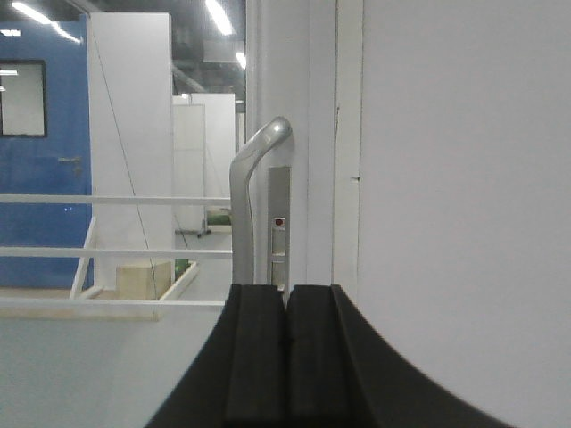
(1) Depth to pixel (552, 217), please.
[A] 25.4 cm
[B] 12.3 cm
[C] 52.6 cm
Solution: [C]
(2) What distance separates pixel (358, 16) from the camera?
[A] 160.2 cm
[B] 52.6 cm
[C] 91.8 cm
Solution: [B]
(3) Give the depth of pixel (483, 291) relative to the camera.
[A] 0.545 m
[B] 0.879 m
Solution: [A]
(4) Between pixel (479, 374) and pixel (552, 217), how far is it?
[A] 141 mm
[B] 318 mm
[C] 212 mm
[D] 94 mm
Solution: [C]
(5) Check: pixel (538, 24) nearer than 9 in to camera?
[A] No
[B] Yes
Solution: [A]
